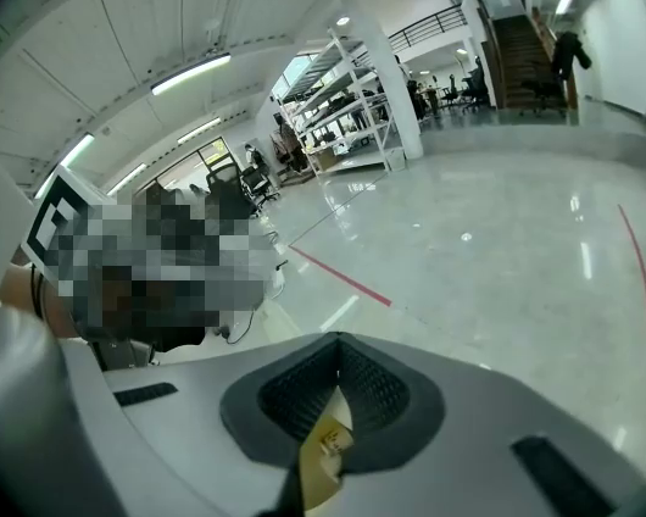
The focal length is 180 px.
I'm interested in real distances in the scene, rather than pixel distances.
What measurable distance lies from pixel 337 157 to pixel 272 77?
2.702 metres

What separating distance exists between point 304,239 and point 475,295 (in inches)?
57.06

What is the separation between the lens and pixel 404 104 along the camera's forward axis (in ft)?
5.870

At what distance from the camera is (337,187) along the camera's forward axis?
105.50 inches

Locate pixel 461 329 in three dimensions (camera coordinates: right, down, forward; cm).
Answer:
(49.9, 27.3, 55.1)

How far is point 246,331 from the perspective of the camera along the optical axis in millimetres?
1122

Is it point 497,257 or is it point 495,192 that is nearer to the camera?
point 497,257

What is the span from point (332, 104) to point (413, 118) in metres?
1.272

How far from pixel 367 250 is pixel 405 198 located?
713mm

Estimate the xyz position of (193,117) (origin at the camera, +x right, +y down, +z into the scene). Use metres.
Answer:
(-3.024, -3.089, 3.050)

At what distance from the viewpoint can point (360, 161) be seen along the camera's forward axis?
2.588 meters

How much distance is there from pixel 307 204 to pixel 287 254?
4.113 feet

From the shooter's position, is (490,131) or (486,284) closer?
(486,284)

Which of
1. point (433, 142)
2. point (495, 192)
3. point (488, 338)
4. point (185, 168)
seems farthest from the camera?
point (185, 168)

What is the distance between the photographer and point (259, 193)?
4.262m

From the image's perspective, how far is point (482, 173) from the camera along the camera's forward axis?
1.192 meters

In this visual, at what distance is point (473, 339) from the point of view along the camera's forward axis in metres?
0.503

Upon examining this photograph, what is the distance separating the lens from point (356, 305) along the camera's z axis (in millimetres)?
892

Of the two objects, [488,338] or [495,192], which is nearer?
[488,338]

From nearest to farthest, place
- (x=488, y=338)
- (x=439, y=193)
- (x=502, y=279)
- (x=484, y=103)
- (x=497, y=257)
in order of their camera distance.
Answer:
(x=488, y=338) < (x=502, y=279) < (x=497, y=257) < (x=439, y=193) < (x=484, y=103)

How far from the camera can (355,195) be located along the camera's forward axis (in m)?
2.064

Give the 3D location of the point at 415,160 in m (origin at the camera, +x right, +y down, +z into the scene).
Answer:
(1.255, -1.346, 2.138)

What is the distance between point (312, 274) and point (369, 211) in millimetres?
797
